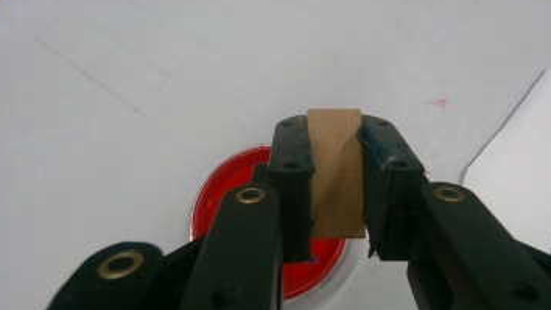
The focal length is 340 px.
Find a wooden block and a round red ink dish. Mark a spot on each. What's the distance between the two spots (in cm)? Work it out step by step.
Wooden block: at (333, 123), depth ≈ 10.1 cm
Round red ink dish: at (231, 176), depth ≈ 17.1 cm
Gap in the image plane ≈ 5.1 cm
Depth gap = 17.1 - 10.1 = 7.0 cm
Distance = √(gap in the image plane² + depth gap²) = √(5.1² + 7.0²) = 8.7 cm
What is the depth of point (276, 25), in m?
0.219
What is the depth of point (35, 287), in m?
0.173
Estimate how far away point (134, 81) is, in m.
0.212
